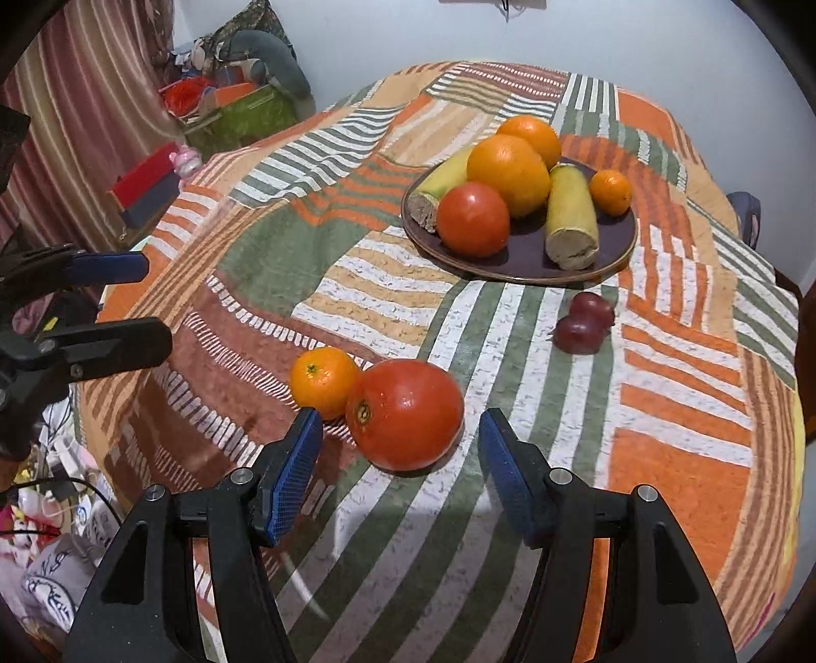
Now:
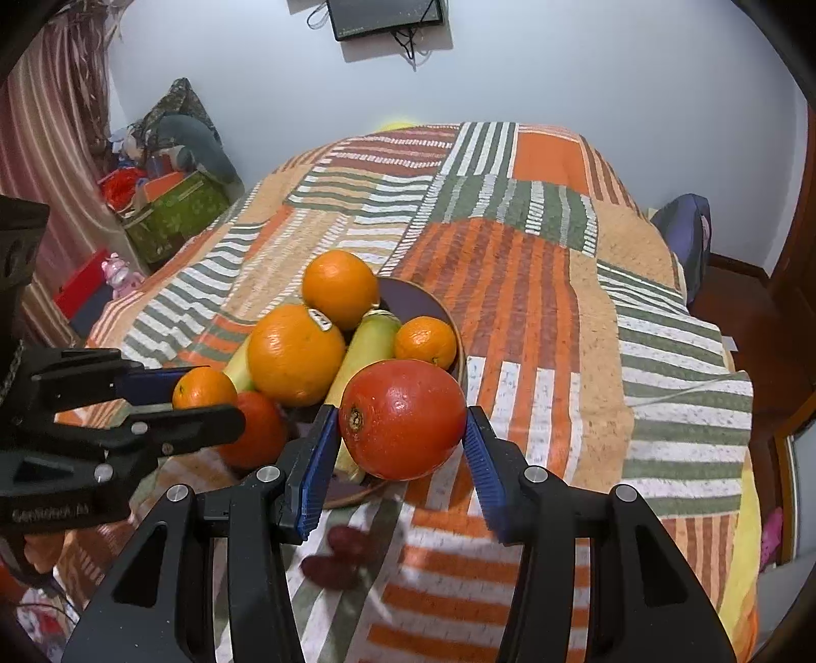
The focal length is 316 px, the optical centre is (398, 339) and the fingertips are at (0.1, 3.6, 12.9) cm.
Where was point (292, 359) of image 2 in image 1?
[522, 169]
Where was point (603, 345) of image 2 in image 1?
[705, 239]
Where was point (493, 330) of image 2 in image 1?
[637, 205]
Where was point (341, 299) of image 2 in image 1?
[542, 146]
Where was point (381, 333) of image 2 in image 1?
[578, 176]
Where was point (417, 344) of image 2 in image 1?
[612, 184]
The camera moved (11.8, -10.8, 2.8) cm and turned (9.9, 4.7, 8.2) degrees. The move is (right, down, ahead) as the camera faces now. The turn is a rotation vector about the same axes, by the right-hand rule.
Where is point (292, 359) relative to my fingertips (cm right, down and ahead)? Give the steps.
In image 1: (522, 169)
Lens distortion: too large to triangulate
Depth ≈ 17.8 cm
Right of the camera ≈ -6.2 cm
Down from the camera ≈ 1.2 cm
From the fingertips = (right, down, depth) − fingertips = (-6.2, 1.2, 17.8) − (0.1, 3.6, 12.9) = (-6.3, -2.4, 4.9) cm
Between the fingers? no
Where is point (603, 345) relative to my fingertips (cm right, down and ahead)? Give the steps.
In image 1: (705, 239)
Lens distortion: too large to triangulate
Depth ≈ 19.5 cm
Right of the camera ≈ 14.9 cm
Down from the camera ≈ 0.4 cm
From the fingertips = (right, down, depth) − fingertips = (14.9, 0.4, 19.5) − (0.1, 3.6, 12.9) = (14.8, -3.2, 6.6) cm
Between the fingers? no
